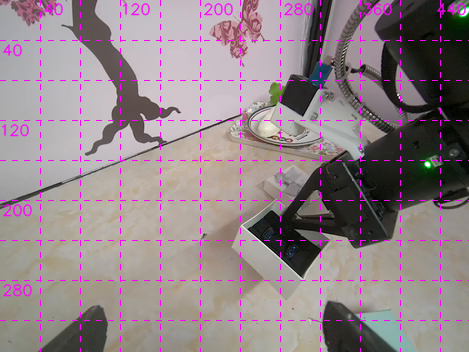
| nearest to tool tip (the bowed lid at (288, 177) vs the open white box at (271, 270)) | open white box |
